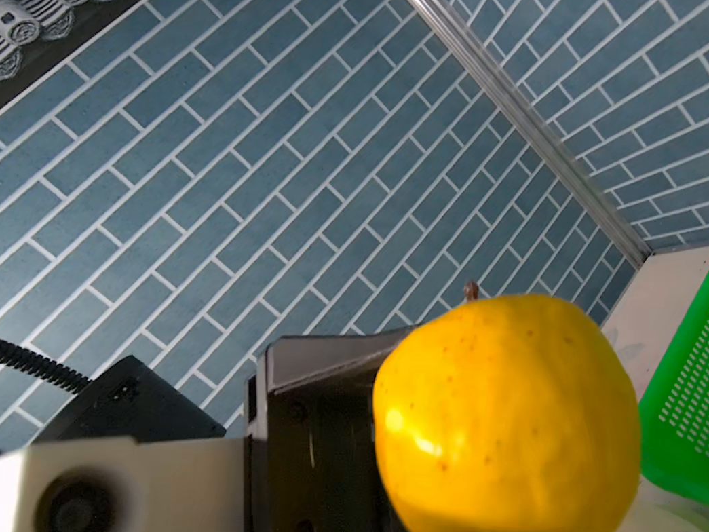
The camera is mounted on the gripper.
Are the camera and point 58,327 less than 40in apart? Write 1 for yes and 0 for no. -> 1
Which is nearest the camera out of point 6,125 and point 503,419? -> point 503,419
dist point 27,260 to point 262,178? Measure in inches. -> 11.8
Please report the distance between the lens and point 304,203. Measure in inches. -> 29.7
